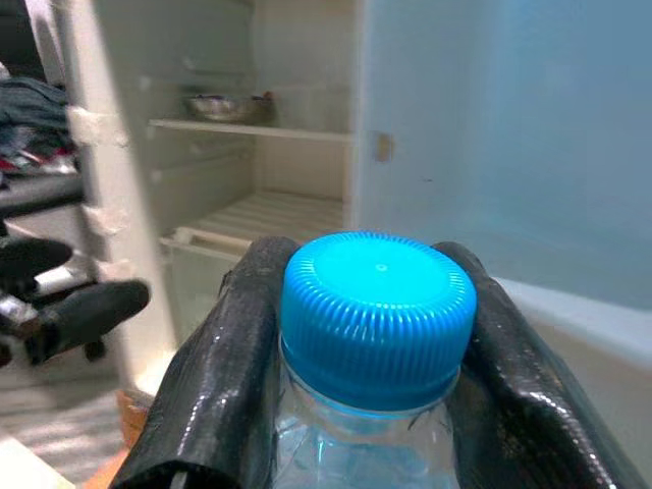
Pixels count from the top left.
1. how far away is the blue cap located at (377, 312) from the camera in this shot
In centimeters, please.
The depth is 6 centimeters.
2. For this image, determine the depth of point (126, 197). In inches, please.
I'd say 23 inches.
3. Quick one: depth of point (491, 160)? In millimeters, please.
About 243 millimeters.
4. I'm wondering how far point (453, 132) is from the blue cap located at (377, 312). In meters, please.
Looks like 0.22 meters.
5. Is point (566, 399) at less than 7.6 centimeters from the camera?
yep
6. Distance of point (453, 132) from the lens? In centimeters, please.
Close to 25 centimeters.
